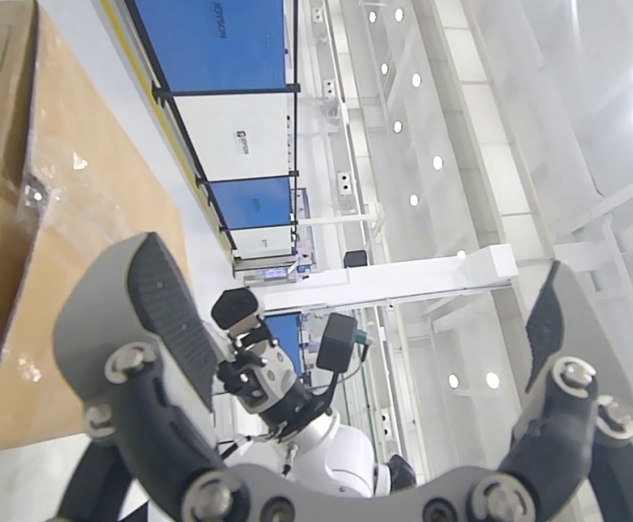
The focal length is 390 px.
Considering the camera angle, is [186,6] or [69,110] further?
[186,6]

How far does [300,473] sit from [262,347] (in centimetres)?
13.7

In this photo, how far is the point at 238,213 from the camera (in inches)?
209.90

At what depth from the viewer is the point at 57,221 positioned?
228mm

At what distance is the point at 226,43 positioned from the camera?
272.0 cm

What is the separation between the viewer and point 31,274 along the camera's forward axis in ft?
0.673

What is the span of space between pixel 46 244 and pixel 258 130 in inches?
145.87

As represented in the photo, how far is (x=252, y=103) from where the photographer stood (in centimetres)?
332.8

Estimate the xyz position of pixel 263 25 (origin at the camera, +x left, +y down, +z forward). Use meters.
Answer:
(0.367, -1.615, 2.603)

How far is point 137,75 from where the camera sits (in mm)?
2692

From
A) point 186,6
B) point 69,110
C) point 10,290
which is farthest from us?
point 186,6

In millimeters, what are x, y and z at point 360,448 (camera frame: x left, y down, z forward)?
(-50, 211, 438)

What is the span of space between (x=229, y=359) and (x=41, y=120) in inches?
10.47

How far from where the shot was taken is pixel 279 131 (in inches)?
146.15

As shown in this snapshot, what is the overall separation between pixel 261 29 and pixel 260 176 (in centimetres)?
196.8

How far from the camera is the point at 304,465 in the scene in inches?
16.10

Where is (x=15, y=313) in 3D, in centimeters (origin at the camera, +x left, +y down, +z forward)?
(14.2, 2.5, 19.3)

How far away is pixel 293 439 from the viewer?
1.355 ft

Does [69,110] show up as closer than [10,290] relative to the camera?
No

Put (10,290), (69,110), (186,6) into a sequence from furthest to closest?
(186,6)
(69,110)
(10,290)

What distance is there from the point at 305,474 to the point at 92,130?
0.371 meters

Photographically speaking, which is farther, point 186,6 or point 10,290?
point 186,6

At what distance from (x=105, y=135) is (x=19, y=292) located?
16.5 cm
